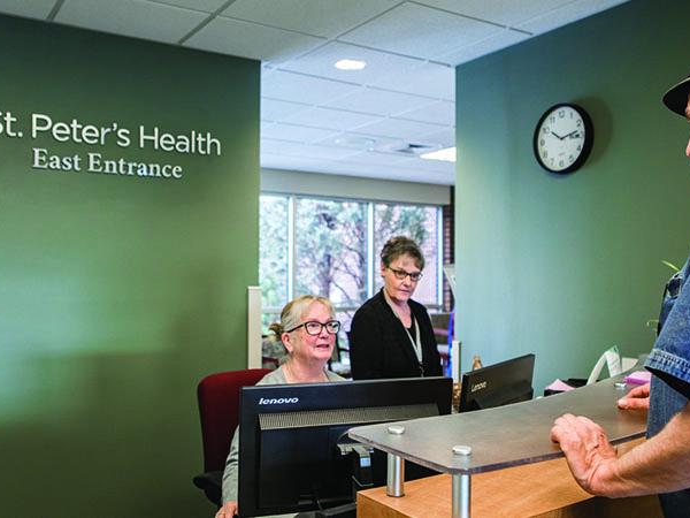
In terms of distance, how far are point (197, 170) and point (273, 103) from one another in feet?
4.54

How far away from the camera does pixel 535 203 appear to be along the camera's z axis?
143 inches

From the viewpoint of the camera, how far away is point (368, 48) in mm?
3747

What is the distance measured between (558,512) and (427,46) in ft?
10.1

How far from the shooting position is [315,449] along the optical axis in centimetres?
149

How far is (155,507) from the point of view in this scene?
3648 mm

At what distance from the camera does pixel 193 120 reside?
3818 mm

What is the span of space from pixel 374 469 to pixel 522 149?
8.86 feet

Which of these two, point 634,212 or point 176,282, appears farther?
point 176,282

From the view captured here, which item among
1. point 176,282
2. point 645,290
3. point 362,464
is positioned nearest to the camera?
point 362,464

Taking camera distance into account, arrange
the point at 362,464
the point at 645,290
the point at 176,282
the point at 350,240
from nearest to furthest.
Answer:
the point at 362,464 → the point at 645,290 → the point at 176,282 → the point at 350,240

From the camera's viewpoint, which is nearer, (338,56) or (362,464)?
(362,464)

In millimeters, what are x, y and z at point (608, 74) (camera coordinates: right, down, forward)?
(1243, -869, 3224)

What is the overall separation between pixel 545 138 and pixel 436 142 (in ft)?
9.67

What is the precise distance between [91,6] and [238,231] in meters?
1.38

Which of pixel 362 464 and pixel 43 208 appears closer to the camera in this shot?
pixel 362 464

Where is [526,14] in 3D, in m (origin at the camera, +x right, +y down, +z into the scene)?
(0.86, -1.16, 3.25)

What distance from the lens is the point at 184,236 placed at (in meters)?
3.77

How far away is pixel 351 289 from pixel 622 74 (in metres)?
6.51

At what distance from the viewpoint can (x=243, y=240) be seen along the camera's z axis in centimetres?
394

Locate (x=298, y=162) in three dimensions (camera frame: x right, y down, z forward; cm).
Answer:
(-53, -110, 792)

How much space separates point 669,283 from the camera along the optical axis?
1.03 meters

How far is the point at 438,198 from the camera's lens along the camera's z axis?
982 centimetres
